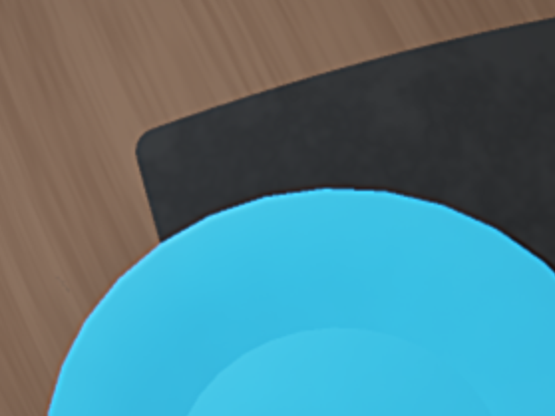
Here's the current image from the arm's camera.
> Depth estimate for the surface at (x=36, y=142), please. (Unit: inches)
10.6 in
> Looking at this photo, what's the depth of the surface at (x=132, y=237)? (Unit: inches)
10.3 in
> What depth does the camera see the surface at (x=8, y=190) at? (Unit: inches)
10.6 in
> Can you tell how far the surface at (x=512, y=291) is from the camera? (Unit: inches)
8.9 in
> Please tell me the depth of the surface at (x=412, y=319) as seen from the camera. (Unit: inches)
9.5 in
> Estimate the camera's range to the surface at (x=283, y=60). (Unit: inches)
10.2 in
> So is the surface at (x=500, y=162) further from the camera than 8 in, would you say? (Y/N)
Y
